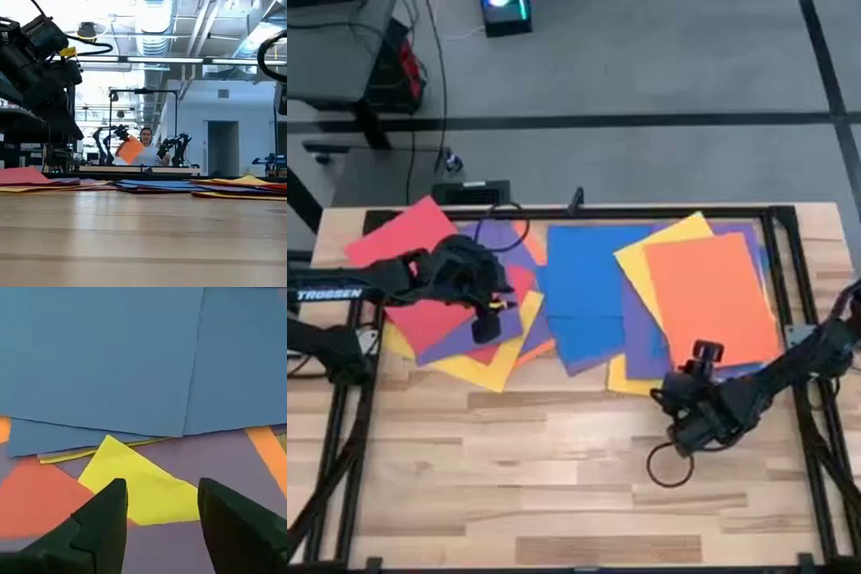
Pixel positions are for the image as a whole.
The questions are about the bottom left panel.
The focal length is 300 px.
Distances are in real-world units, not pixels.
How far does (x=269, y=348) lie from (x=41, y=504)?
212mm

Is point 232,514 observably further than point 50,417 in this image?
No

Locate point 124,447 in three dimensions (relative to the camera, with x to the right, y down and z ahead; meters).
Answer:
(-0.013, 0.012, 0.214)

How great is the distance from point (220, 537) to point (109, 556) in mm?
33

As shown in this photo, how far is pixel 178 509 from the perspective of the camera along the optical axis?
0.19 m

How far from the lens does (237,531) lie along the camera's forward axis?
0.07 m

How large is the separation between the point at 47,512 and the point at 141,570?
72 millimetres

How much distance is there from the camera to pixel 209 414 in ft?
0.73

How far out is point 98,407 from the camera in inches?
9.00

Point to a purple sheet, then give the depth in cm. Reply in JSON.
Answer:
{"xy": [159, 560], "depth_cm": 17.9}

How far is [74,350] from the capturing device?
9.98 inches

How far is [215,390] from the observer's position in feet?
0.76

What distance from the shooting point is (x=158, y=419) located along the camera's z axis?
0.727ft

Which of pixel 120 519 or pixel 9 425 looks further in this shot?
pixel 9 425

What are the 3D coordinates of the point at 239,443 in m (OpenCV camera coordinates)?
(0.067, 0.009, 0.213)

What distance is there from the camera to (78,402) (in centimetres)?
23.1

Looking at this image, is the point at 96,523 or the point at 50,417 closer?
the point at 96,523

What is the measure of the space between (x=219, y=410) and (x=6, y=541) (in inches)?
6.78
